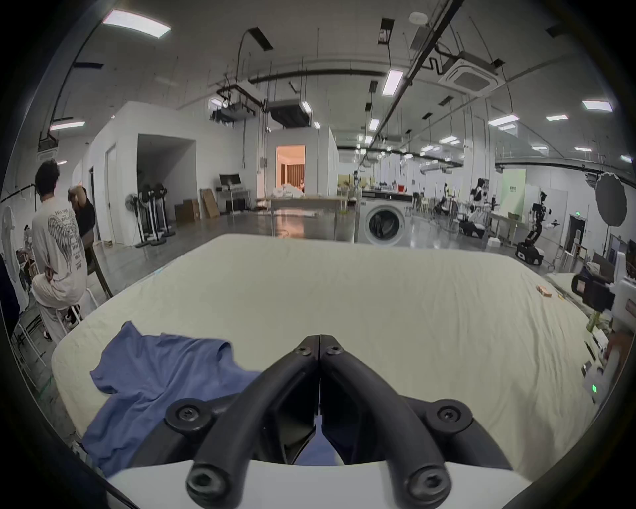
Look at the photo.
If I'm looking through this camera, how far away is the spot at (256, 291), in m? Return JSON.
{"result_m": 0.526}
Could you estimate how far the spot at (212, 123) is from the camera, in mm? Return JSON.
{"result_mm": 4224}
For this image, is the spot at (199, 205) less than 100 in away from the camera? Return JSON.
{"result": false}
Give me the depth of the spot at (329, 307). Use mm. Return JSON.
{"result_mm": 474}
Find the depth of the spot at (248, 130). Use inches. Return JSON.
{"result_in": 212.2}
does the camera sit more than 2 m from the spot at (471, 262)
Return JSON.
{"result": false}
